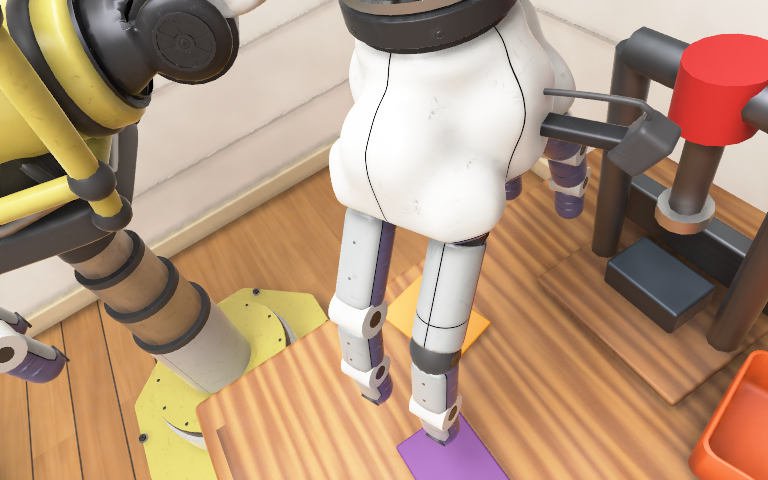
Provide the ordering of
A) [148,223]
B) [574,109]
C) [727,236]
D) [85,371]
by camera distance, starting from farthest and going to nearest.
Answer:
[148,223]
[85,371]
[574,109]
[727,236]

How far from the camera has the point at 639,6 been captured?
99.0cm

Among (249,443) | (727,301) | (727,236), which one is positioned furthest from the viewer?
(249,443)

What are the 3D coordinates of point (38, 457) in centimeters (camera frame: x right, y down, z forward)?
(-94.8, 59.7, 140.1)

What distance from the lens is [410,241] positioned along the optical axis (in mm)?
1573

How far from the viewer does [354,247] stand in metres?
0.307

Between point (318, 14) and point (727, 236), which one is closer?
point (727, 236)

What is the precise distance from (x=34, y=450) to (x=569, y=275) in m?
1.584

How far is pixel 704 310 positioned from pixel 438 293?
275 millimetres

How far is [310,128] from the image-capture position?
1777 millimetres

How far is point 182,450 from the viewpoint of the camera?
1.265 m

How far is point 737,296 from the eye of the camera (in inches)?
13.64

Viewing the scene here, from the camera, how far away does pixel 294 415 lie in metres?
0.459

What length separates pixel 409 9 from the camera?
0.202m

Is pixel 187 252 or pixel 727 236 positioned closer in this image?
pixel 727 236

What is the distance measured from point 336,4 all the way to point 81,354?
134.3 centimetres

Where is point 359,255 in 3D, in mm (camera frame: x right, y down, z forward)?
(-15, 9, 306)

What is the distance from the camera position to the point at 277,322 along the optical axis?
51.15 inches

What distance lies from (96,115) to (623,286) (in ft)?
1.988

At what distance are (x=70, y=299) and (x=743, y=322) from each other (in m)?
1.836

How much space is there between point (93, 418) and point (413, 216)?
1539 millimetres

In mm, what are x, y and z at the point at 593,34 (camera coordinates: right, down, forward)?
(462, -453, 1126)

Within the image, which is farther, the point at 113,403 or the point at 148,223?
the point at 148,223
